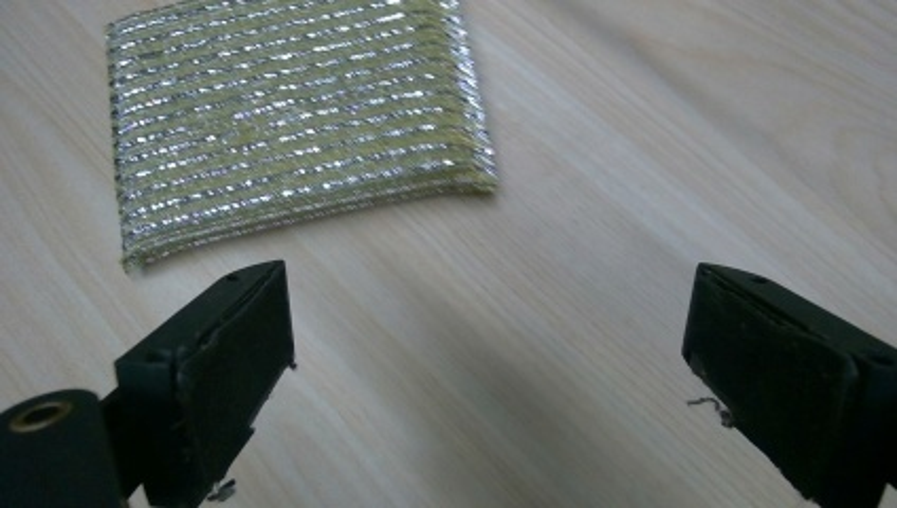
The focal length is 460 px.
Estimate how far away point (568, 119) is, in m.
0.158
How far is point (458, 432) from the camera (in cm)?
13.7
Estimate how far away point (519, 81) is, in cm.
16.3
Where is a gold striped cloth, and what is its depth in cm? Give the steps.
Location: (297, 109)
Endpoints: (115, 143), (471, 67)
Apparent size = sqrt((471 - 115)**2 + (143 - 67)**2) = 364 px
Physical size ~ 12.9 cm
Depth = focal length * physical size / apparent size = 460 * 12.9 / 364 = 16.3 cm
